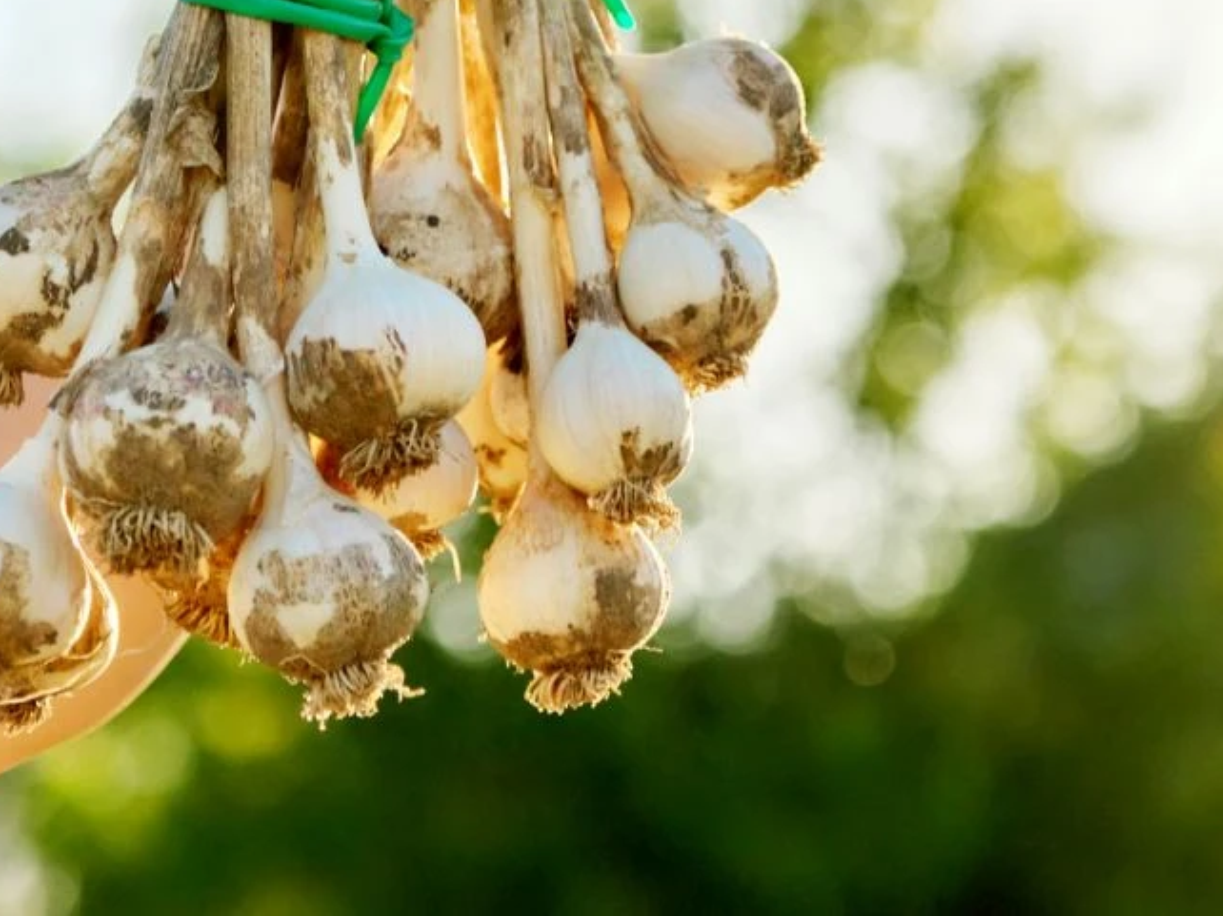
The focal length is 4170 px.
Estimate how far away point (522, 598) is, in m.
1.071
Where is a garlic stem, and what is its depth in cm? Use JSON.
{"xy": [515, 58], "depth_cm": 113.4}
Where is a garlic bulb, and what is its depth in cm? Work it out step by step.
Position in the image: (604, 360)
Opposite edges: (551, 14), (631, 520)
Size in pixels = √((631 − 551)² + (520 − 14)²) = 512 px
Actual size ≈ 13.1 cm
Depth = focal length × actual size ÷ size in pixels = 4170 × 13.1 ÷ 512 = 106.7 cm
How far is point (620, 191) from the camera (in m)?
1.146
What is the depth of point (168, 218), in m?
1.071
